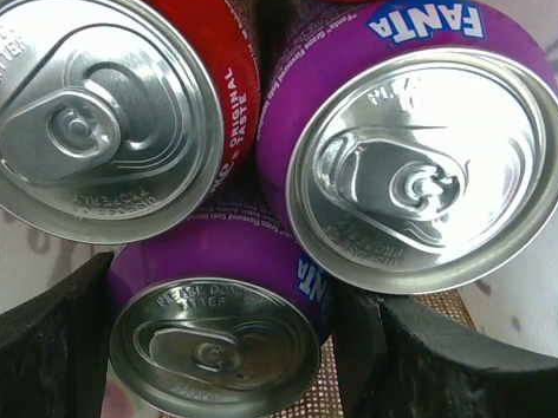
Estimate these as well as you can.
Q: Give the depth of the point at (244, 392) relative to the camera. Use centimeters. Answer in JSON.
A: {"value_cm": 12.1}
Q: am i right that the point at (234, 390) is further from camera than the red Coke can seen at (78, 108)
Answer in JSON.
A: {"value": true}
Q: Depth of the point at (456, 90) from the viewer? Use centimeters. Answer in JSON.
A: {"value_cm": 8.4}
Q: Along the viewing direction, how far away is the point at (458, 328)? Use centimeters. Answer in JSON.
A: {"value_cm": 8.9}
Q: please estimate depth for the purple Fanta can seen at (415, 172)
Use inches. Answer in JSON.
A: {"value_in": 3.6}
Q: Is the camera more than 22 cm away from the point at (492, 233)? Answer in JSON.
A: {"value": false}
